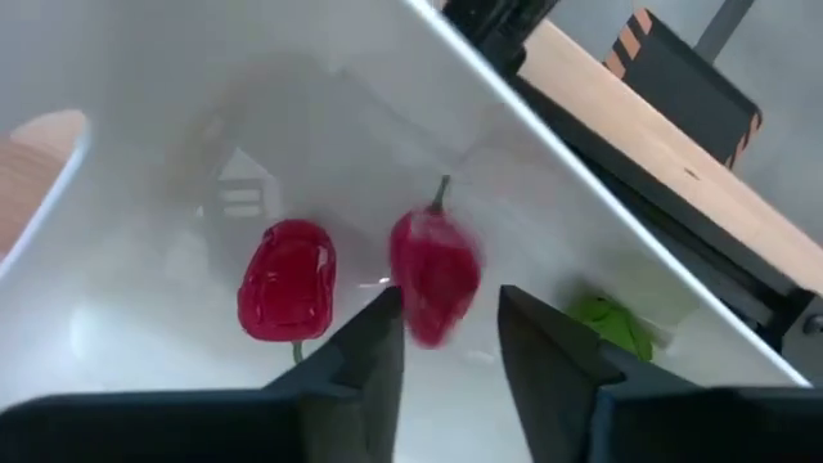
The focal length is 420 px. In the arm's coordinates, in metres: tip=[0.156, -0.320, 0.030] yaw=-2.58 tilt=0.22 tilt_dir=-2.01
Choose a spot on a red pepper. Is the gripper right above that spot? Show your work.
Red pepper: pixel (436, 275)
Spot straight below the gripper: (453, 294)
Error right in the image ≈ -0.005 m
Error up in the image ≈ 0.005 m
Image right, in the arm's axes = (cos(yaw), sin(yaw)) = (cos(-2.58), sin(-2.58)) = (-0.846, -0.533)
Image up, in the arm's axes = (-sin(yaw), cos(yaw)) = (0.533, -0.846)
Move = error right · image right + error up · image up = -0.005 · (-0.846, -0.533) + 0.005 · (0.533, -0.846) = (0.007, -0.002) m
Target = tip + move = (0.156, -0.320) + (0.007, -0.002) = (0.163, -0.322) m
Distance to move = √(0.007² + (-0.002)²) = 0.007 m
Lined up (within 0.02 m)? 0.007 < 0.02, so yes
